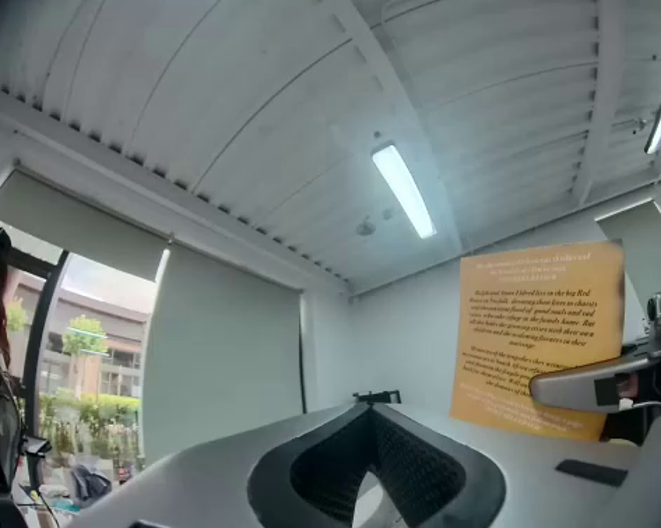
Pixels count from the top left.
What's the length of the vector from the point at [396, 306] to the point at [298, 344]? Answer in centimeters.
164.4 centimeters
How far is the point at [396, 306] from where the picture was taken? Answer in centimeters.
322.3 centimeters
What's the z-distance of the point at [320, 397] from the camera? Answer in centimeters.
223.0 centimeters
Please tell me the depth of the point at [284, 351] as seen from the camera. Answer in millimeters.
2424 millimeters
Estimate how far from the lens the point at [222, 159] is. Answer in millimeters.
1719 millimeters
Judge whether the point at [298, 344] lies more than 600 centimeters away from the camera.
no
